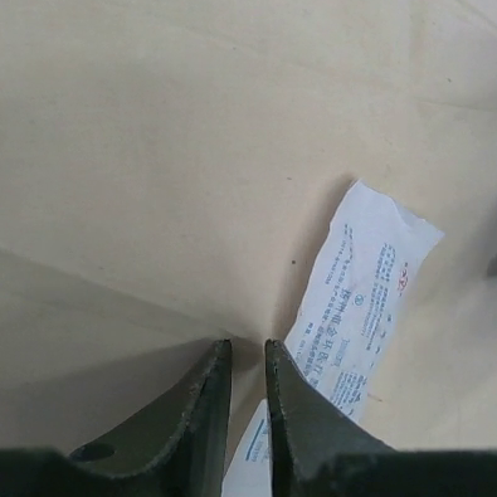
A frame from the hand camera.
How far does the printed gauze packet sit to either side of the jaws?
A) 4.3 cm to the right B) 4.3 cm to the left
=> A) 4.3 cm to the right
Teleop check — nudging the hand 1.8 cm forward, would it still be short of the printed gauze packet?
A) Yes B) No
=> A) Yes
